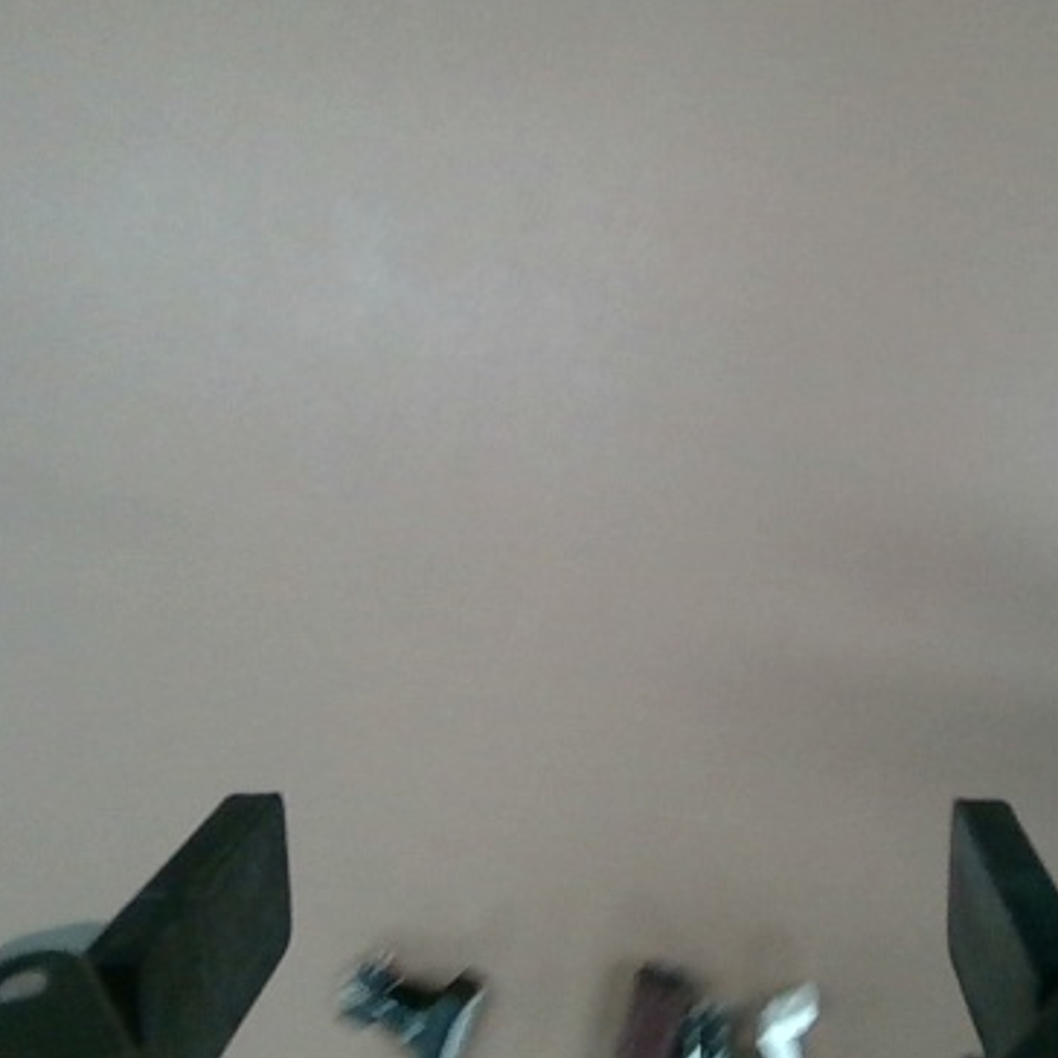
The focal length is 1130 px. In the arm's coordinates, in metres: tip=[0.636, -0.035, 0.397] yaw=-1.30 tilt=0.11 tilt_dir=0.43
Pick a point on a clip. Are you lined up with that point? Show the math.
Clip: pixel (658, 1027)
Where the gripper would land: (685, 574)
Error right in the image: about -0.016 m
Error up in the image: about -0.222 m
Image right, in the arm's axes = (cos(yaw), sin(yaw)) = (cos(-1.30), sin(-1.30)) = (0.267, -0.964)
Image up, in the arm's axes = (-sin(yaw), cos(yaw)) = (0.964, 0.267)
Move = error right * image right + error up * image up = -0.016 * (0.267, -0.964) + (-0.222) * (0.964, 0.267) = (-0.218, -0.044) m
Target = tip + move = (0.636, -0.035) + (-0.218, -0.044) = (0.418, -0.079) m
Distance to move = sqrt((-0.218)^2 + (-0.044)^2) = 0.222 m
Lined up (within 0.02 m)? 0.222 >= 0.02, so no
